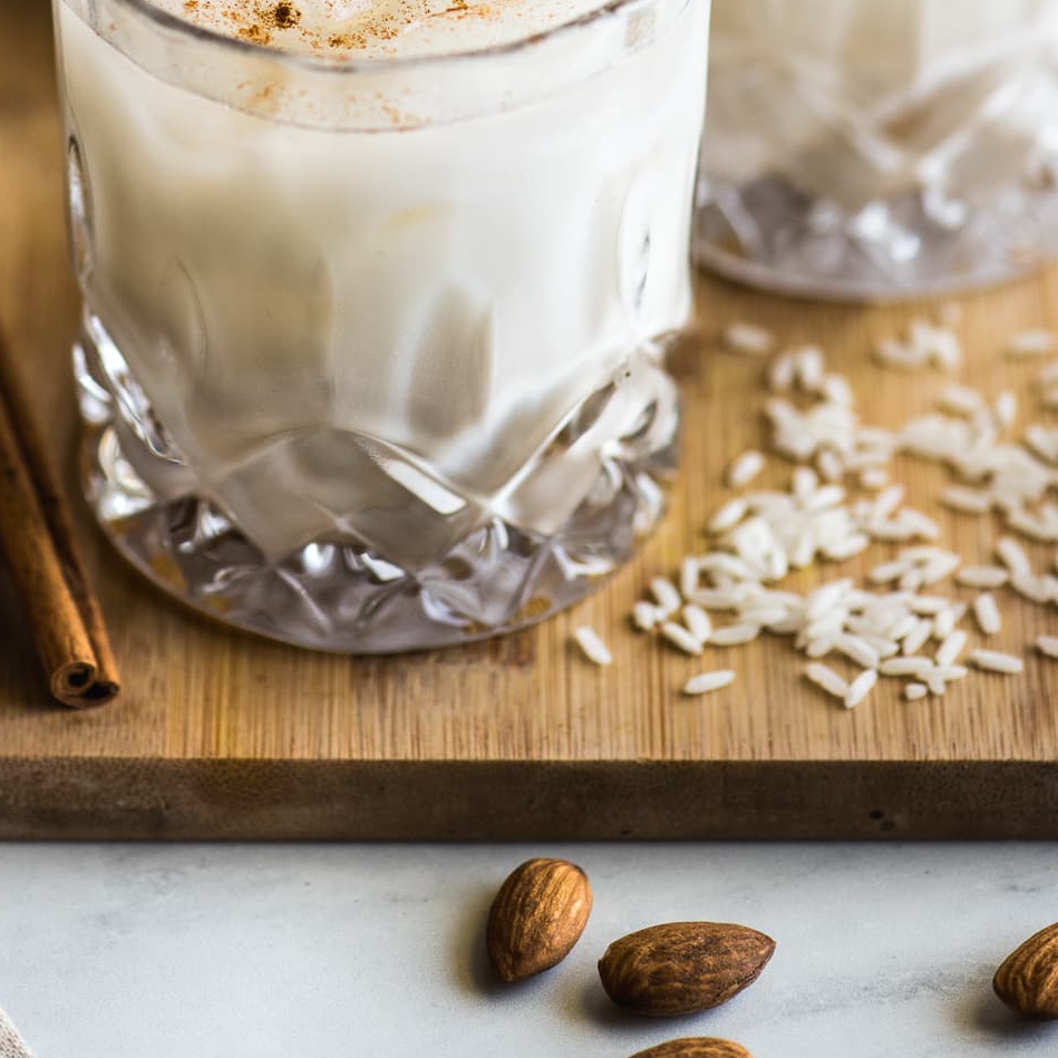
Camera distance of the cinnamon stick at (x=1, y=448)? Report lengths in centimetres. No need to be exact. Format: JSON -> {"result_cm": 51}
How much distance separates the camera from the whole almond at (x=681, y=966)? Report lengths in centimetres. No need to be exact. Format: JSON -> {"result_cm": 46}
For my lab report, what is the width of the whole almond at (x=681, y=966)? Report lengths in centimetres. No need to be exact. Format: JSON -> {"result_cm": 1}
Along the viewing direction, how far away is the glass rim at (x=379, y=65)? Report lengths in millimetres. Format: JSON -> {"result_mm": 442}
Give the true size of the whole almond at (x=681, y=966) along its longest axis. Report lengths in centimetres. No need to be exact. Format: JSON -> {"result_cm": 2}
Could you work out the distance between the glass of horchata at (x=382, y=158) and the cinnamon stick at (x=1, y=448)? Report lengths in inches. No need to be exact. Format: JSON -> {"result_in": 4}
